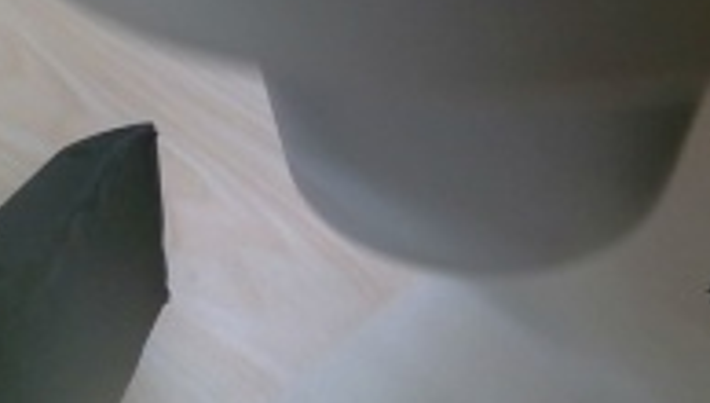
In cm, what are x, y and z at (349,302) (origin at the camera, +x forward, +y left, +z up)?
(24.5, 0.1, -3.0)

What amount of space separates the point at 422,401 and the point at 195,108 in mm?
163

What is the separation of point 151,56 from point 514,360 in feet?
0.71

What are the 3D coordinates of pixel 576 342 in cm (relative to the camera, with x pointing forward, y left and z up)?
(20.8, -5.7, -3.6)

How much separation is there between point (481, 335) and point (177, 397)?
0.282ft

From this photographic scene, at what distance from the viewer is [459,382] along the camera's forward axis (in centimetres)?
21.1

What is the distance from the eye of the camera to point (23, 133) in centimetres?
31.7

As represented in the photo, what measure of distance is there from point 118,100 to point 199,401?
150mm

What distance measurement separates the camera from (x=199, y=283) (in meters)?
0.26

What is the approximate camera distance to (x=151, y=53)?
351 mm

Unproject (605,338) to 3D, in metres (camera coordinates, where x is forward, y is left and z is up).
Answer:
(0.201, -0.063, -0.034)

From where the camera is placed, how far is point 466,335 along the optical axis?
0.22m

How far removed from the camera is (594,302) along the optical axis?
201 mm

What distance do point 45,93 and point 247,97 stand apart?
88 mm

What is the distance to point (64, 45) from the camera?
362mm

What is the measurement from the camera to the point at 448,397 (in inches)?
8.21

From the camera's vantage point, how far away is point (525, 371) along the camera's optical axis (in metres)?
0.21
